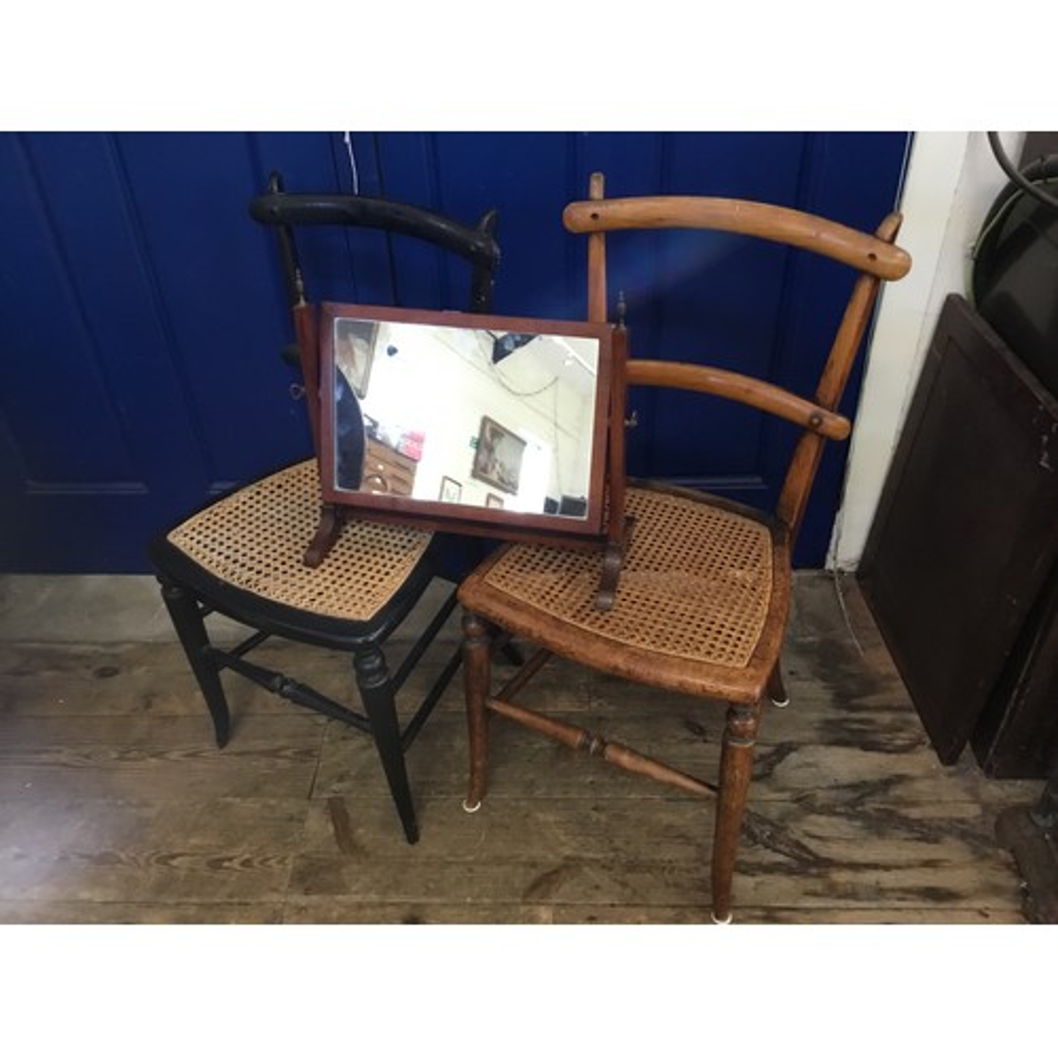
Query: Distance of the wooden mirror frame from camera < 250 centimeters?
Result: yes
Query: What's the additional depth of the spot at pixel (212, 322) compared with the rectangular mirror glass near (464, 417) in cm? Roughly is fine. Number only.
Result: 40
Query: closer one? the spot at pixel (1056, 343) / the spot at pixel (53, 354)
Result: spot at pixel (1056, 343)
Query: how far the rectangular mirror glass near (464, 417) from the wooden mirror frame near (447, 511)
Give it in cm. Roughly is fine. Number only.
Result: 12
Query: Need depth of the spot at pixel (77, 758) from the camera. Give it in cm. Roughly is fine. Number only.
Result: 196
Query: What's the distance from my viewpoint to the woven cane seat panel near (659, 582) in cm? Roughly is fine. Number only.
Result: 164
